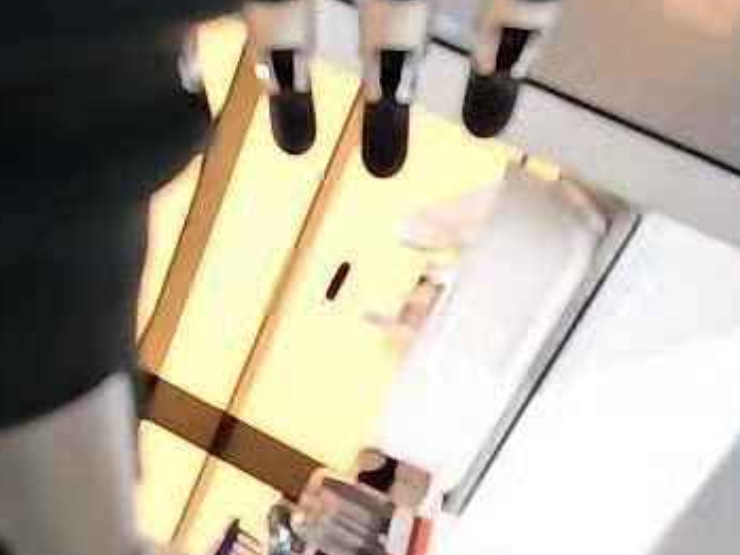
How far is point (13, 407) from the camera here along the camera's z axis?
5.7 centimetres

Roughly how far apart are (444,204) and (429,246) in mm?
79

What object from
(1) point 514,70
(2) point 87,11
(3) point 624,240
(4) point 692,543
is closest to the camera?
(2) point 87,11

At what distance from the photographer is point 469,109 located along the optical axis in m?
0.173

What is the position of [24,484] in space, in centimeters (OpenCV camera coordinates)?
(-3.3, 2.0, 6.1)

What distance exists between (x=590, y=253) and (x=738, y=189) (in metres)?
0.295

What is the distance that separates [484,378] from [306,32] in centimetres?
40.0

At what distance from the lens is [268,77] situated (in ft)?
0.526

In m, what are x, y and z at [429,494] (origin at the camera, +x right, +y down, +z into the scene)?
(0.048, 0.178, 0.549)

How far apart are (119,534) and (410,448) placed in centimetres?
48.8

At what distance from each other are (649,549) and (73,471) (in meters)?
0.245

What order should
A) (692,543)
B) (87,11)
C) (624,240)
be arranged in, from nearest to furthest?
(87,11) < (692,543) < (624,240)

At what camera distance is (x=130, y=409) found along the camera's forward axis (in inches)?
2.71

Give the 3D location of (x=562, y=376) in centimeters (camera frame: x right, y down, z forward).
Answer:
(12.7, 6.6, 46.1)

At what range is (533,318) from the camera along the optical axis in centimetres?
49.5

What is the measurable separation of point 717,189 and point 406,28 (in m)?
0.100

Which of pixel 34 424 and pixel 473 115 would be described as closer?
pixel 34 424

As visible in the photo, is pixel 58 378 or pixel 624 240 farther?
pixel 624 240

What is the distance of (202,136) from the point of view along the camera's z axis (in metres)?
0.062

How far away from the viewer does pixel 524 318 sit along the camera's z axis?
49.7 cm

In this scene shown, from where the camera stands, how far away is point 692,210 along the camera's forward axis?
19.4 centimetres

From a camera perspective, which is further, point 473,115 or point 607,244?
point 607,244

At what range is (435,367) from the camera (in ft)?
1.706
